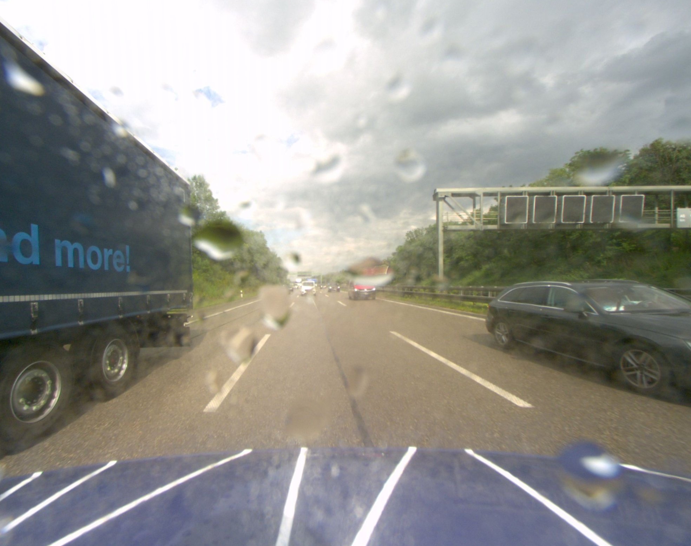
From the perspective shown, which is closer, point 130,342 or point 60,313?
point 60,313

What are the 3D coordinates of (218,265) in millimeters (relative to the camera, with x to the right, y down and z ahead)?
(-22280, -1285, 52958)

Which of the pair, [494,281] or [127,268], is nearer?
[127,268]

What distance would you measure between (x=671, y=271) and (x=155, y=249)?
45.0 m

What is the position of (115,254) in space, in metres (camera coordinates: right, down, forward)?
(-3.21, -0.26, 4.08)

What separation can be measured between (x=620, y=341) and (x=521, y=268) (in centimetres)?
6026

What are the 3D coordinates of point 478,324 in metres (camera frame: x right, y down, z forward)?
(3.16, 1.29, 8.26)

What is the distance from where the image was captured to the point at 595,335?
5.18 m

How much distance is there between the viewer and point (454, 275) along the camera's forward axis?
263ft

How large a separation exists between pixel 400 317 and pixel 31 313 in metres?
13.1

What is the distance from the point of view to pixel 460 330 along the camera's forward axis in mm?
10496

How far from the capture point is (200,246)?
143 ft

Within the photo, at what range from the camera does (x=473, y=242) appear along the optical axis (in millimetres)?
71782

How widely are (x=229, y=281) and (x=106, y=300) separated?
47.2 meters

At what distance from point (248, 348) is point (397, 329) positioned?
206 inches

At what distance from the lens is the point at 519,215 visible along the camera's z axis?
23.3m

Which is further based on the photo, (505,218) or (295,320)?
(505,218)

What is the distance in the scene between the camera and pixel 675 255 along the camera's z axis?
36.2 m

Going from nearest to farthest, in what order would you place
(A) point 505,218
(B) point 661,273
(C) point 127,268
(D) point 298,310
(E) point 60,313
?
1. (E) point 60,313
2. (C) point 127,268
3. (D) point 298,310
4. (A) point 505,218
5. (B) point 661,273

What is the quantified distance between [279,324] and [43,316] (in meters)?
10.2

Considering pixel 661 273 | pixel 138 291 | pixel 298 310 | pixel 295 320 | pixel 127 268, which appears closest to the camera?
pixel 127 268

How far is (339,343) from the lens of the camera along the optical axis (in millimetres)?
8650

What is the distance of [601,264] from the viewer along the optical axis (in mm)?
42812
